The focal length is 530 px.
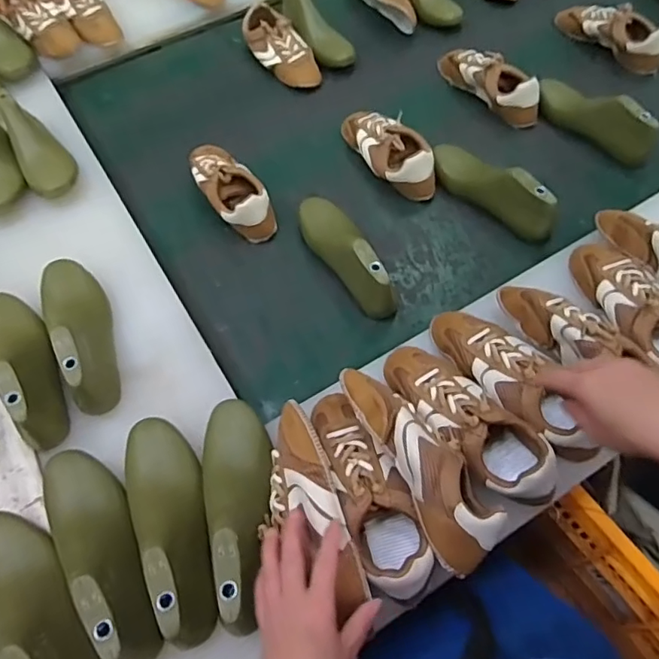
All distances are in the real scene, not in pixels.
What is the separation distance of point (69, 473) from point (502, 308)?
20.93 inches

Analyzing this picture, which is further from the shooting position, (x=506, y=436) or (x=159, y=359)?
(x=159, y=359)

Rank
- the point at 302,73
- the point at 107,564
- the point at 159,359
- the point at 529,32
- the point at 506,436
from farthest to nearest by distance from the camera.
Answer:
1. the point at 529,32
2. the point at 302,73
3. the point at 159,359
4. the point at 506,436
5. the point at 107,564

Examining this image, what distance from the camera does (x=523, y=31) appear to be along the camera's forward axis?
1.118m

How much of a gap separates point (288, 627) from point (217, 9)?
1.140 metres

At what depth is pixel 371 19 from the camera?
112.1 cm

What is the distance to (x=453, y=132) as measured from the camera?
3.148 ft

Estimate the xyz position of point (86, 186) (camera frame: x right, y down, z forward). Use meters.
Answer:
(-0.379, -0.224, 0.827)

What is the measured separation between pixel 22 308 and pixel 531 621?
27.71 inches

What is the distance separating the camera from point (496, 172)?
2.492 feet

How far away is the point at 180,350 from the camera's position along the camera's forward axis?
0.681 meters

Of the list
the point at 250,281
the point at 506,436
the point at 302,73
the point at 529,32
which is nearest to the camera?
the point at 506,436

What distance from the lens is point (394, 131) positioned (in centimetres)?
83.4

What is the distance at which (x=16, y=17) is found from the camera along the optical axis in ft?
3.285

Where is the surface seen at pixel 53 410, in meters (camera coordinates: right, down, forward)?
(-0.318, 0.093, 0.608)

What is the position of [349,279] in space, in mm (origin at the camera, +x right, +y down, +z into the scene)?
(27, -68, 724)

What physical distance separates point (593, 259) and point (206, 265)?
53.4cm

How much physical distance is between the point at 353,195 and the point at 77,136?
0.481 meters

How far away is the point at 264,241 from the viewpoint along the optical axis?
811 millimetres

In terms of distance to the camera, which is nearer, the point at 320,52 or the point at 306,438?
the point at 306,438

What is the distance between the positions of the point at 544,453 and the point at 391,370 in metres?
0.183

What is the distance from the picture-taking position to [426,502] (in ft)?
1.617

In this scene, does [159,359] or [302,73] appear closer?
[159,359]
